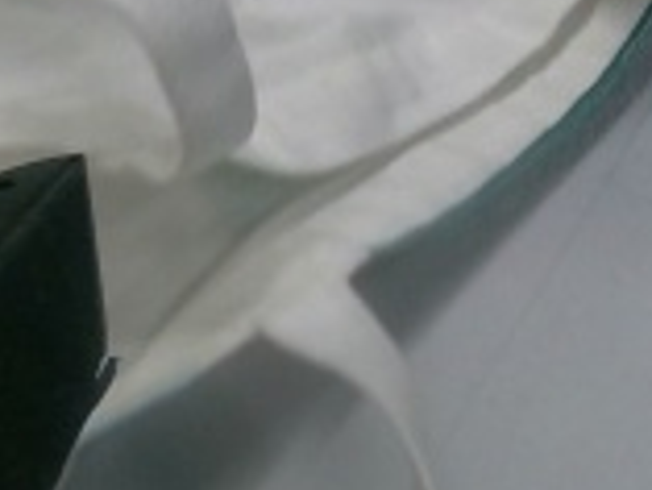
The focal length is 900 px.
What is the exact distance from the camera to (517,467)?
20.4 cm

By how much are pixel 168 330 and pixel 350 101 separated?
0.076m

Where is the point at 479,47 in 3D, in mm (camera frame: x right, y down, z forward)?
(43, -55, 255)

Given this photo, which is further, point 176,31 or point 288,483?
point 288,483

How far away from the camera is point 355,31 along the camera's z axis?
0.777 ft

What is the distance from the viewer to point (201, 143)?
0.154 m

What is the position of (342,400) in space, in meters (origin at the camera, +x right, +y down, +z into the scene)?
(0.004, 0.037, 0.211)

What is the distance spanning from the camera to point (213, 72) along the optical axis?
0.154 metres

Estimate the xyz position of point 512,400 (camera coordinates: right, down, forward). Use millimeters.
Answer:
(45, 38, 214)

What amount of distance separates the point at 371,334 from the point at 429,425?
44 mm

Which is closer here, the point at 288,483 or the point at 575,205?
the point at 288,483

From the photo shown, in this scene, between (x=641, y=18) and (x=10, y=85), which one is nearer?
(x=10, y=85)

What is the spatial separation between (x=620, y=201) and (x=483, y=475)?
0.095 meters

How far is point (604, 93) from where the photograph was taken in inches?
10.14

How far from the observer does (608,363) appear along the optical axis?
0.726ft

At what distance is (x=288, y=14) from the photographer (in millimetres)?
254

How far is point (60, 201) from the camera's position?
0.326 feet

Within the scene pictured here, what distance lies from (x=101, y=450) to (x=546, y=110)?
0.477 ft

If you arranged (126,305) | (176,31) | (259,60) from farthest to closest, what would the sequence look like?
(259,60)
(126,305)
(176,31)

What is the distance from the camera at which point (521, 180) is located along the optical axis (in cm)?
25.3

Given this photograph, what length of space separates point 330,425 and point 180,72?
0.095 meters

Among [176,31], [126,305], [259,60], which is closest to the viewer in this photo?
[176,31]
